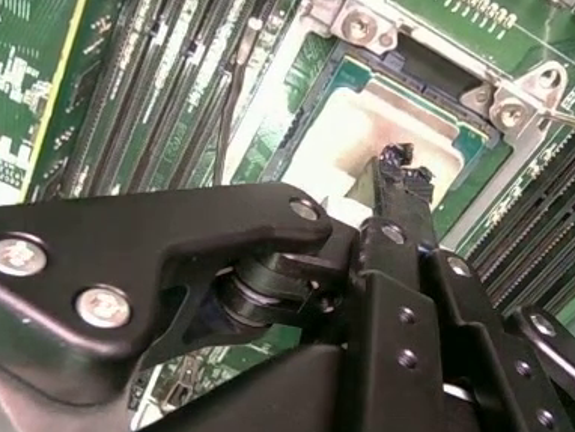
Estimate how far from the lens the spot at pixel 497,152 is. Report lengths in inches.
It's roughly 6.5 inches from the lens.
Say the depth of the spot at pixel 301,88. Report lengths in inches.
6.4 inches from the camera.
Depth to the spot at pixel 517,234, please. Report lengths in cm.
Depth: 17.6 centimetres.
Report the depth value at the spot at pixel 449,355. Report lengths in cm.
Depth: 10.4 centimetres.
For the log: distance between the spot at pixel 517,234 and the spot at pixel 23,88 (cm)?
Best guess: 14.9 centimetres.
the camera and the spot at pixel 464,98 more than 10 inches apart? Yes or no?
no
